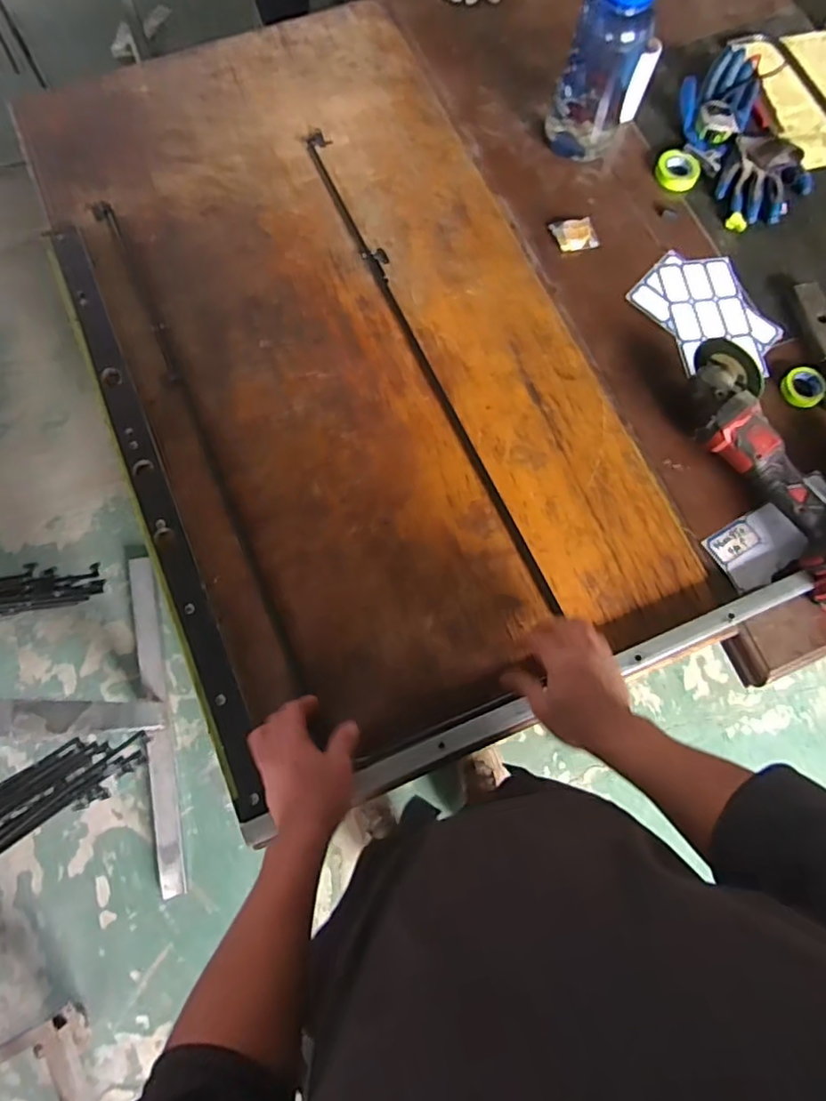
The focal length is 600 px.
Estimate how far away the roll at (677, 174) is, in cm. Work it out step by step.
Opposite edges: (653, 171), (701, 171)
True size ≈ 7.5 cm
Size in the image = 701 - 653 = 48 px
Depth = focal length × true size / size in the image = 600 × 7.5 / 48 = 93.8 cm
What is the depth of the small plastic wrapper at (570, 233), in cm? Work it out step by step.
Opposite edges: (551, 235), (596, 235)
True size ≈ 6.9 cm
Size in the image = 596 - 551 = 45 px
Depth = focal length × true size / size in the image = 600 × 6.9 / 45 = 92.0 cm
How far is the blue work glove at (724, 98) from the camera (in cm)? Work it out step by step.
Opposite edges: (724, 48), (724, 142)
True size ≈ 15.0 cm
Size in the image = 142 - 48 = 94 px
Depth = focal length × true size / size in the image = 600 × 15.0 / 94 = 95.7 cm
